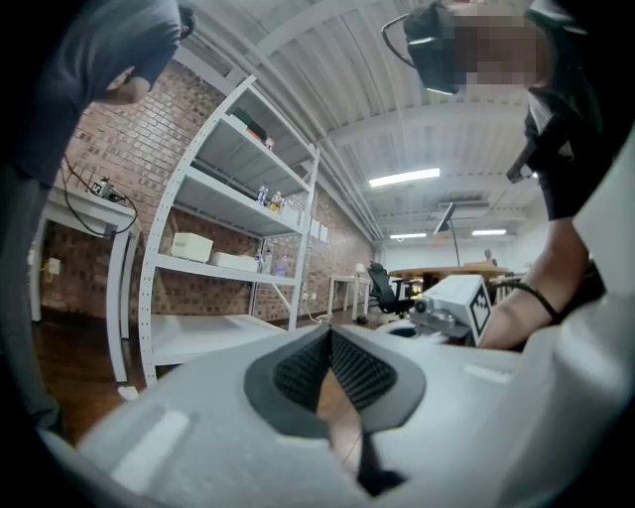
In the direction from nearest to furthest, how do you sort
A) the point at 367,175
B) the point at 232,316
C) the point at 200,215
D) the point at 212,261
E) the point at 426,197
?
the point at 212,261
the point at 200,215
the point at 232,316
the point at 367,175
the point at 426,197

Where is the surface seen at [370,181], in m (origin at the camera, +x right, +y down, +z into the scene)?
(0.891, -1.238, 2.396)

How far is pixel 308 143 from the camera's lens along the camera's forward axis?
6.125 ft

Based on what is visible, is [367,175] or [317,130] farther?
[367,175]

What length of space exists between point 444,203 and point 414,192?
3.655 ft

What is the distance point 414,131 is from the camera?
174.9 centimetres

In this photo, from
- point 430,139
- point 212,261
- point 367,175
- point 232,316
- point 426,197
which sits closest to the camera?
point 212,261

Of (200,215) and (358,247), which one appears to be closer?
(200,215)

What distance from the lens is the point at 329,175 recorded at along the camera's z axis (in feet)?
8.56

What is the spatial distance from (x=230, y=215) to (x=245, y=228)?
305 millimetres

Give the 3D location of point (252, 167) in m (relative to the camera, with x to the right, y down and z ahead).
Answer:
(-0.552, -0.700, 1.079)

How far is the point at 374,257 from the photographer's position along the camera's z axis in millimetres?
5461

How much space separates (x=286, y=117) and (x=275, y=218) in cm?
160.5

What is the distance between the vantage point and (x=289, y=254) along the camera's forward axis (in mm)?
1973

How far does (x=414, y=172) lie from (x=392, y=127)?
786 millimetres

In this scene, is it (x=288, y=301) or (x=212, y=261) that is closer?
(x=212, y=261)

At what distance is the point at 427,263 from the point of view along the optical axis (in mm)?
4473

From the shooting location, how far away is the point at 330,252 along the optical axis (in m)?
2.86

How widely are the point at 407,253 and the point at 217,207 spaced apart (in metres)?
5.53

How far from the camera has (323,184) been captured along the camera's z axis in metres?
2.63

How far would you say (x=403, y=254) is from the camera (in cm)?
494.9

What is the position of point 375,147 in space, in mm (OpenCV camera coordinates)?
(992, -1856, 2245)

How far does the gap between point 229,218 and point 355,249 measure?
3319mm
